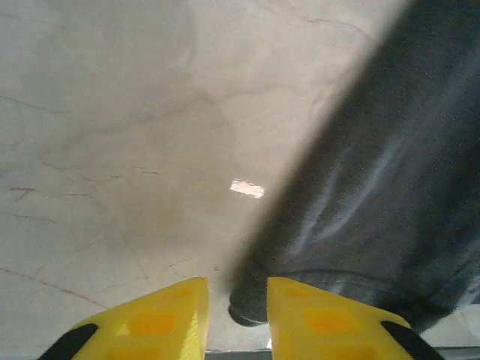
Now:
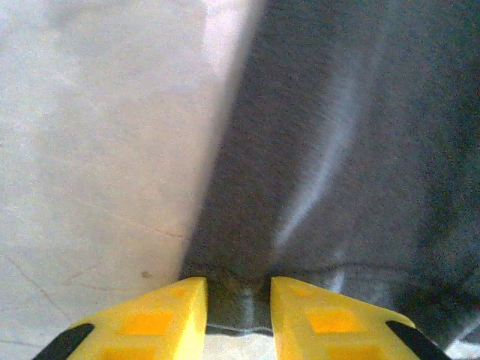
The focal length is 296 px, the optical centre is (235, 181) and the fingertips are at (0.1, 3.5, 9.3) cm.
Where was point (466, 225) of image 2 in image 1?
[441, 256]
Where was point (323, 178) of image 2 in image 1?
[354, 210]
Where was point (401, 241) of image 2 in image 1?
[393, 260]
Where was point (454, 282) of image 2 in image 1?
[423, 295]
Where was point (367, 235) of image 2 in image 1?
[368, 253]
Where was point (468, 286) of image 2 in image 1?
[433, 300]
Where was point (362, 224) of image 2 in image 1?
[367, 245]
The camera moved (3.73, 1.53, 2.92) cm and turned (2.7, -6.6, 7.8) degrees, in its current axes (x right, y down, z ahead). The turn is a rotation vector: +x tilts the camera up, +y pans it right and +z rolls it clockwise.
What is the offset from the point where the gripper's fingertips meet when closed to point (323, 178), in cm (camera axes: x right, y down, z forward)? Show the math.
Match in image 1: (354, 210)
Lens distortion: small
With the camera's turn undone = (354, 210) rotated by (-2.7, 6.6, -7.8) degrees = (400, 206)
Disparity in x = 400 - 323 = 77 px
Pixels from centre = 400 - 235 = 165 px
Depth = (focal length · move right - pixels from centre · move ahead) / disparity = (296 · 3.73 - 165 · 2.92) / 77 = (1104.08 - 481.8) / 77 = 622.28 / 77 = 8.1 cm
Right of the camera = (x - centre x) · depth / focal length = (323 - 235) · 8.1 / 296 = 2.4 cm
Down from the camera = (y - centre y) · depth / focal length = (178 - 181) · 8.1 / 296 = -0.1 cm
Offset = (right, down, depth) - fingertips = (2.4, -0.1, 8.1) - (0.1, 3.5, 9.3) = (2.3, -3.6, -1.2) cm
Would closing now pinch that exact spot? no
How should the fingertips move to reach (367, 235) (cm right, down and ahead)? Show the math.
Match in image 1: (368, 253)
Lens distortion: small
With the camera's turn undone = (368, 253) rotated by (-2.7, 6.6, -7.8) degrees = (424, 250)
Disparity in x = 424 - 367 = 57 px
Pixels from centre = 424 - 235 = 189 px
Depth = (focal length · move right - pixels from centre · move ahead) / disparity = (296 · 3.73 - 189 · 2.92) / 57 = (1104.08 - 551.88) / 57 = 552.2 / 57 = 9.7 cm
Right of the camera = (x - centre x) · depth / focal length = (367 - 235) · 9.7 / 296 = 4.3 cm
Down from the camera = (y - centre y) · depth / focal length = (235 - 181) · 9.7 / 296 = 1.8 cm
Offset = (right, down, depth) - fingertips = (4.3, 1.8, 9.7) - (0.1, 3.5, 9.3) = (4.2, -1.7, 0.4) cm
Would closing now pinch that exact spot? maybe
